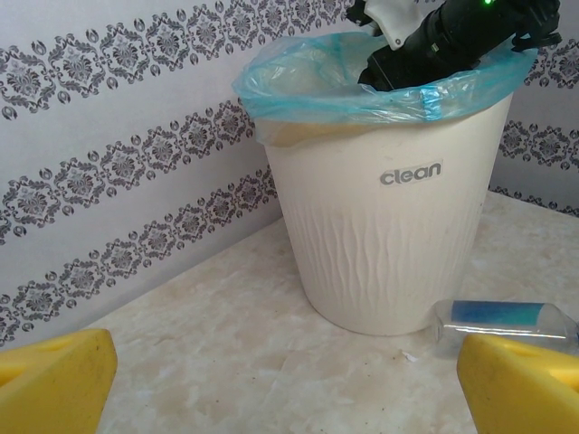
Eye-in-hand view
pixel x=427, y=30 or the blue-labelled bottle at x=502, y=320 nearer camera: Pixel x=427, y=30
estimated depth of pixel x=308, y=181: 32.7 centimetres
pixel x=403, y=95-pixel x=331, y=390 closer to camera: Pixel x=403, y=95
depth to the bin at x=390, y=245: 34.0 centimetres
